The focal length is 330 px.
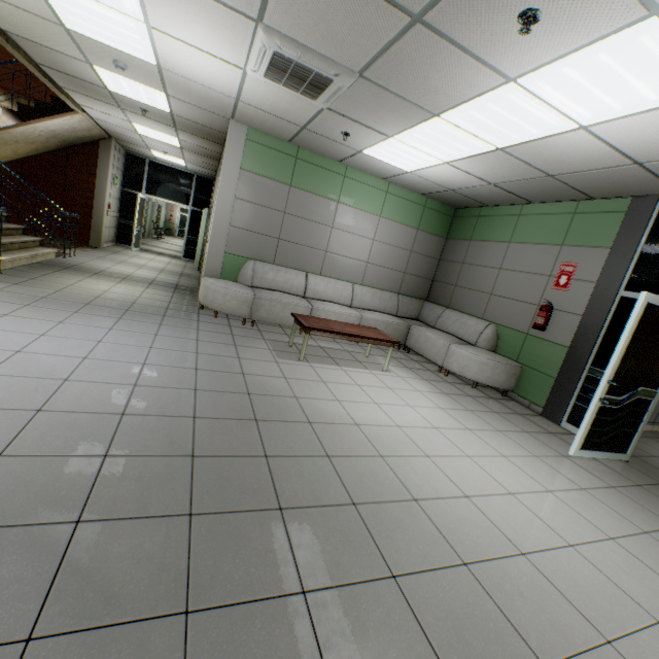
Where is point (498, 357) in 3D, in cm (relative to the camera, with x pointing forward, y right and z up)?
(550, 283, -47)

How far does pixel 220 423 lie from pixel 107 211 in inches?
429

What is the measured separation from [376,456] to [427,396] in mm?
2065

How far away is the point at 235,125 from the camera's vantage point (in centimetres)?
559

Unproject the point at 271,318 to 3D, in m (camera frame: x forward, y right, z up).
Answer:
(5.88, -1.04, 0.19)

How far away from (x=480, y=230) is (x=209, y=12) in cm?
577

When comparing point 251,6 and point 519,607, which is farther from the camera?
point 251,6

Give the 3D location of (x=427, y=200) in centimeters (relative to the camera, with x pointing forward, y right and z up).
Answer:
(727, 217, 285)

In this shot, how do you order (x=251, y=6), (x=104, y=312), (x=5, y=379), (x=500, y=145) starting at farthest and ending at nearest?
(x=104, y=312) → (x=500, y=145) → (x=251, y=6) → (x=5, y=379)

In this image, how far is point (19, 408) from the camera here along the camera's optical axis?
224cm

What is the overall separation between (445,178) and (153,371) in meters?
5.38

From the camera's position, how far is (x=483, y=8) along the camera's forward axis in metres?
2.16

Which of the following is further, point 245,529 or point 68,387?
point 68,387

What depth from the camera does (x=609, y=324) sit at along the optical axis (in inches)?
178

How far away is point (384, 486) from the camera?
242 centimetres

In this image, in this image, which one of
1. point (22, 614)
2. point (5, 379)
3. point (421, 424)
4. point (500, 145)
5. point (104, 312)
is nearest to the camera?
point (22, 614)

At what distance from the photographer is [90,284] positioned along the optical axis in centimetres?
582

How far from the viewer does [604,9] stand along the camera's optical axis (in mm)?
1956

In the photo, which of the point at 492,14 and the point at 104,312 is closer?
the point at 492,14

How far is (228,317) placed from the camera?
19.8 ft

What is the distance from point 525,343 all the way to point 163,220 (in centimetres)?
2551

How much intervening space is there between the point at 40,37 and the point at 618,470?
9.00 meters

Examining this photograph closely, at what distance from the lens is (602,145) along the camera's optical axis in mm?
3400
